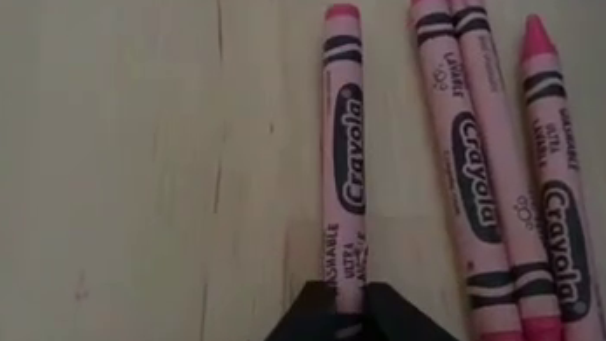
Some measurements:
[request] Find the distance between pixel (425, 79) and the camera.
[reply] About 0.125 m.
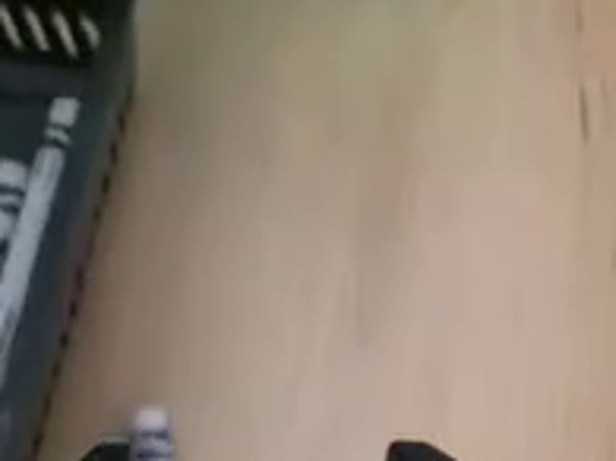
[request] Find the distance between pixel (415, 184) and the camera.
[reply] About 0.224 m.
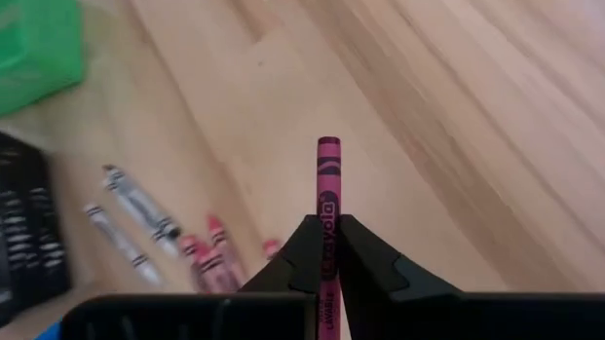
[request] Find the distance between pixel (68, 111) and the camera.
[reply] About 0.284 m.
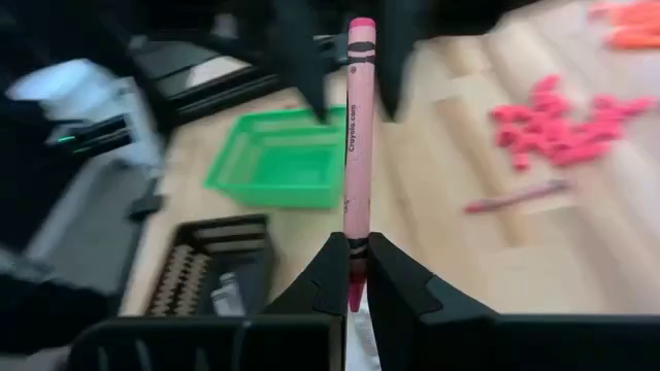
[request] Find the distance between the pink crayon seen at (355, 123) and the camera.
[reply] About 0.102 m.
